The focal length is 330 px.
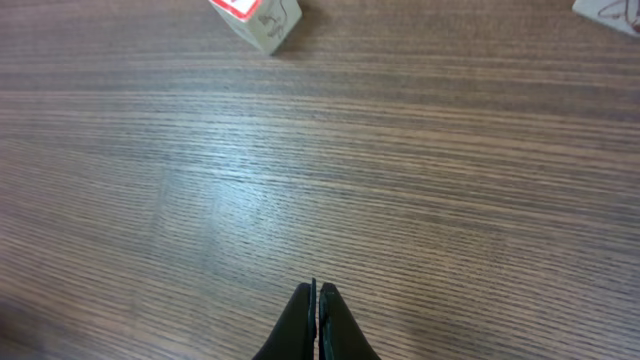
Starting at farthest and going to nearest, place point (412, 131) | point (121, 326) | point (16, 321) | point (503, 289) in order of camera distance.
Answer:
point (16, 321)
point (121, 326)
point (412, 131)
point (503, 289)

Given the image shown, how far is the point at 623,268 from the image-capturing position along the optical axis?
123mm

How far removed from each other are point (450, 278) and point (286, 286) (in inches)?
2.92

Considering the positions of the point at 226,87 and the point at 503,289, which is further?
the point at 226,87

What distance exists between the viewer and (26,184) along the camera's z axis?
21.5 cm

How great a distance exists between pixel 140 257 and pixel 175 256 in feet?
0.075

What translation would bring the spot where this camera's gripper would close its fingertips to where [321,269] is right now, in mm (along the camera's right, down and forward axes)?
(2, 8, 58)

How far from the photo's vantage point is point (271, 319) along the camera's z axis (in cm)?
15.4

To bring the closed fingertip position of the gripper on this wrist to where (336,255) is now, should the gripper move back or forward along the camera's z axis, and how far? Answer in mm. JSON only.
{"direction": "forward", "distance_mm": 58}

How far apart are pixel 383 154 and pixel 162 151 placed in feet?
0.422

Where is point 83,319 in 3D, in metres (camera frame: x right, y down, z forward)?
(-0.133, 0.080, 0.183)

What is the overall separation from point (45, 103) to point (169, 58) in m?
0.104

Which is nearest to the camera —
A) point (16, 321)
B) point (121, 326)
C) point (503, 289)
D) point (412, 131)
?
point (503, 289)

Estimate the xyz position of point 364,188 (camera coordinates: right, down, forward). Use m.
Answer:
(0.023, 0.005, 0.155)

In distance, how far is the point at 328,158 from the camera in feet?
0.535

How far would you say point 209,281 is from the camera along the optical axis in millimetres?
166

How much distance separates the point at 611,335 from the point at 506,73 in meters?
0.112

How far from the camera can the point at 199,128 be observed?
18.8 centimetres

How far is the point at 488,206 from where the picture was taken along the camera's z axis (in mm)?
139

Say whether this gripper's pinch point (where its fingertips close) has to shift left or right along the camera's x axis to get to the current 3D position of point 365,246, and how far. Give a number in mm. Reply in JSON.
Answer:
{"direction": "right", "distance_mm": 23}

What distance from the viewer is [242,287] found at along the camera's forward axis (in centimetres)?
16.1

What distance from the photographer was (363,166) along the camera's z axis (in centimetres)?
15.7

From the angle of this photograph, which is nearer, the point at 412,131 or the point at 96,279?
the point at 412,131

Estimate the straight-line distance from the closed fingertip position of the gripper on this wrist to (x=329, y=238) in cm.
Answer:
6.1

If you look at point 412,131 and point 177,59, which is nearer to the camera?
point 412,131

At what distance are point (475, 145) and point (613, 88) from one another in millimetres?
59

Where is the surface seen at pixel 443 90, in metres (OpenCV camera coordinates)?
(0.060, -0.042, 0.154)
